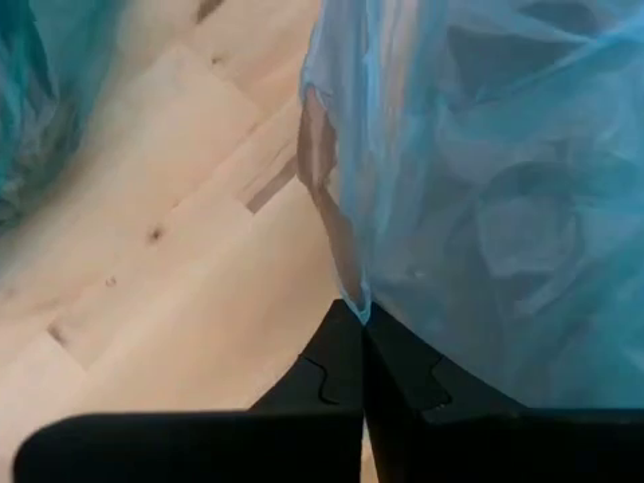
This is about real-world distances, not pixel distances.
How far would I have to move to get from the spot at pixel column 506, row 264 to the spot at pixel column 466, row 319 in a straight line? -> 31 millimeters
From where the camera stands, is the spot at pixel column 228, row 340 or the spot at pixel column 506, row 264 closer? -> The spot at pixel column 506, row 264
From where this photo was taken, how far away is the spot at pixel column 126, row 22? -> 317 millimeters
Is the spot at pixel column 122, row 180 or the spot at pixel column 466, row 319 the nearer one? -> The spot at pixel column 466, row 319
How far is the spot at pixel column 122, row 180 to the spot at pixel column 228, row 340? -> 136 millimeters
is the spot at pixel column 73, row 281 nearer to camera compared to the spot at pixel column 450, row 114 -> No
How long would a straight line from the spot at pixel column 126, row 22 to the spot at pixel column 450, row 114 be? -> 261 millimeters
